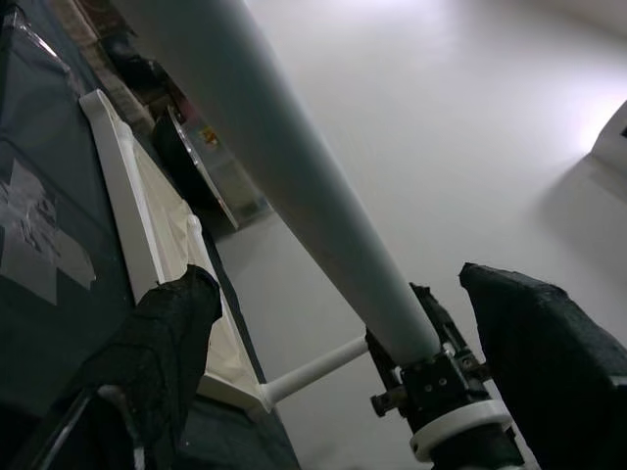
How far does the surface at (x=529, y=303) sit from the surface at (x=239, y=75)? Give it in cm. A rough figure will do. Answer: 9 cm.
How far apart, point to point, are the surface at (x=133, y=112) and the surface at (x=596, y=373)? Give it in cm. A rough figure will do. Answer: 139 cm.
Tell me the distance from the camera to the surface at (x=562, y=300). Give it in cm. A rough figure will do. Answer: 8 cm.
What's the camera depth reading for the surface at (x=596, y=373)? Give it in cm. A rough figure will do. Answer: 6 cm.
Tell me the distance from the camera to the surface at (x=185, y=368). Give it in cm. A rough figure will do. Answer: 8 cm.
